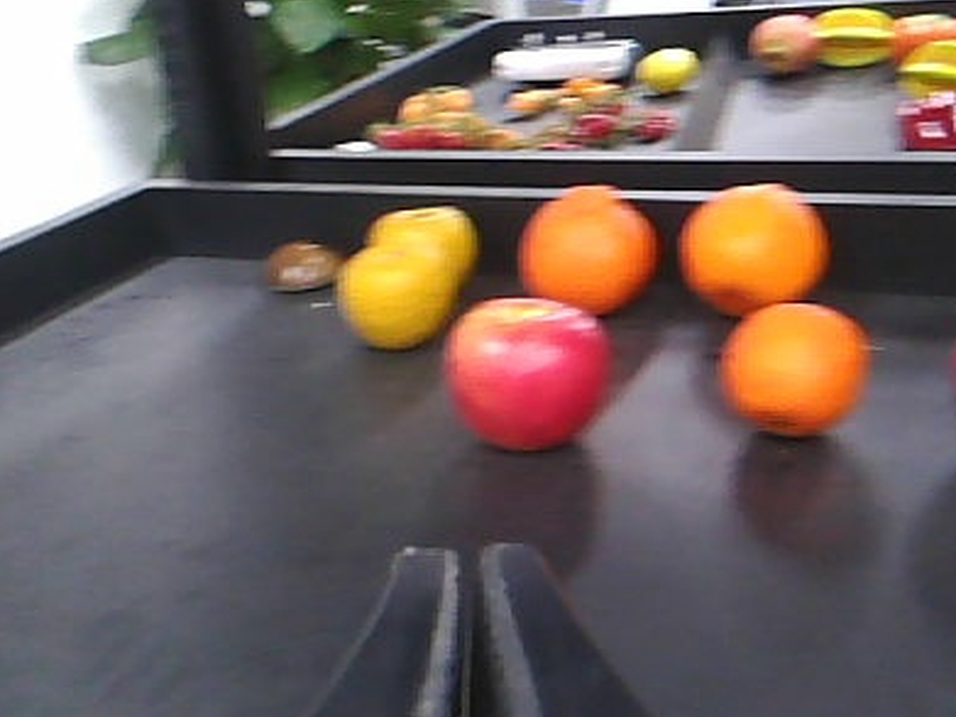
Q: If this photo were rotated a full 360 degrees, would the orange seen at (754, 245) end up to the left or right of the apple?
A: right
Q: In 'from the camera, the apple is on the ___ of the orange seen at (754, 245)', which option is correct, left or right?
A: left
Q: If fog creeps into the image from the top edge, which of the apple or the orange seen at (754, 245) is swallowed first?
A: the orange
